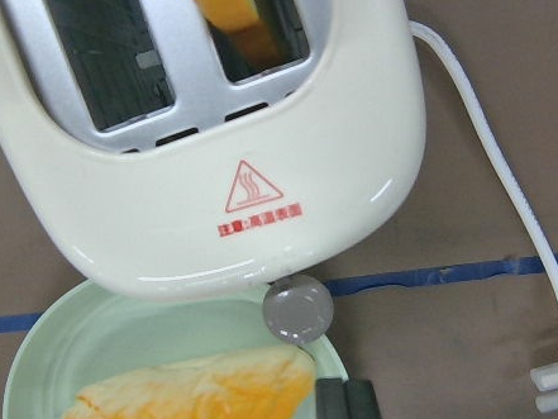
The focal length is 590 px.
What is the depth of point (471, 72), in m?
0.31
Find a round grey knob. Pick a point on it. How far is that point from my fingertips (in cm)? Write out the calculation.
Where the fingertips would meet: pixel (343, 417), depth: about 16.0 cm
Round grey knob: pixel (299, 305), depth: about 19.4 cm
Ahead = object depth - fingertip depth = 19.4 - 16.0 = 3.4 cm
Right of the fingertips: about -1.2 cm
Down from the fingertips: about -2.5 cm
Straight-line distance = sqrt(ahead^2 + right^2 + down^2) = sqrt(3.4^2 + (-1.2)^2 + (-2.5)^2) = 4.4 cm
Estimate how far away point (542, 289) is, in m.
0.33
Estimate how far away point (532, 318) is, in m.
0.33
